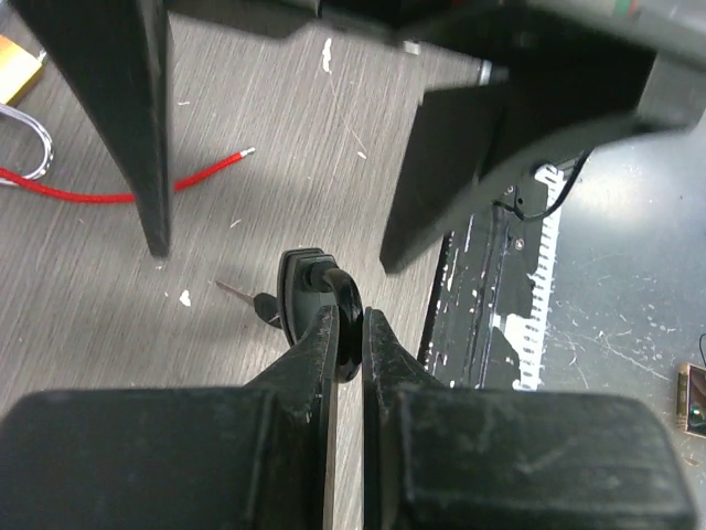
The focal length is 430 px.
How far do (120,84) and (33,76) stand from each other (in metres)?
0.252

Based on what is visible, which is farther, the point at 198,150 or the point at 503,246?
the point at 503,246

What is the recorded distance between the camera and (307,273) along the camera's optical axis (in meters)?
0.181

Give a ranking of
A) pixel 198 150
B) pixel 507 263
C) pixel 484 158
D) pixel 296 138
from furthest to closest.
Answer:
pixel 507 263
pixel 296 138
pixel 198 150
pixel 484 158

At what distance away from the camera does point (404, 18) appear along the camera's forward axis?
0.343 feet

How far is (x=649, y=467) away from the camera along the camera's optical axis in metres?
0.031

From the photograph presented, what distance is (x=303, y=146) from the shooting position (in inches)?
13.81

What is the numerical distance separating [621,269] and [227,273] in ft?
1.411

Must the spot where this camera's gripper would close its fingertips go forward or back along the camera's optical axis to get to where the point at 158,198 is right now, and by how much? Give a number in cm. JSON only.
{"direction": "back", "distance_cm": 2.6}

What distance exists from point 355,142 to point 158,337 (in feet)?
0.717

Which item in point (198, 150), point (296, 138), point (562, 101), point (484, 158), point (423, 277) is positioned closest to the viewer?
point (562, 101)

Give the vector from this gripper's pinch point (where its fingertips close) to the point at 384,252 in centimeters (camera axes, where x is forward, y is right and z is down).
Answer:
(4.0, 1.6, -2.3)

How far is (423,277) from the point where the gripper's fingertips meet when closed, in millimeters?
239

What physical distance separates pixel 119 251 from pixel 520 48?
27.1cm

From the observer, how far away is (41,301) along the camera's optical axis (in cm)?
26.4

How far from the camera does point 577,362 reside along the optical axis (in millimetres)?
436

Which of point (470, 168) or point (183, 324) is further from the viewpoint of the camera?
point (183, 324)

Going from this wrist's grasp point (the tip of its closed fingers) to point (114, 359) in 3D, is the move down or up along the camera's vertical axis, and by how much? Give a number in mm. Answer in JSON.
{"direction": "down", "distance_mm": 43}

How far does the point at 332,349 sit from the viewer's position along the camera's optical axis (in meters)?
0.104

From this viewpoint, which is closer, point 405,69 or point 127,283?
point 127,283

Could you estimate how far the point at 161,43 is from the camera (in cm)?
8.4

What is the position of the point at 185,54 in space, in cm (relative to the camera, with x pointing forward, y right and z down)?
(32.1, -12.6, -15.9)

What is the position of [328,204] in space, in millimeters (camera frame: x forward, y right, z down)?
(352, -21, -50)

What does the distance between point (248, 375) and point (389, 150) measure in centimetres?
22.3

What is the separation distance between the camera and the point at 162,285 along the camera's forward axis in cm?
29.4

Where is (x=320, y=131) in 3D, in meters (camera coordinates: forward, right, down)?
(0.358, -0.027, -0.112)

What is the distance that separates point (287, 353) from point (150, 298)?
226 millimetres
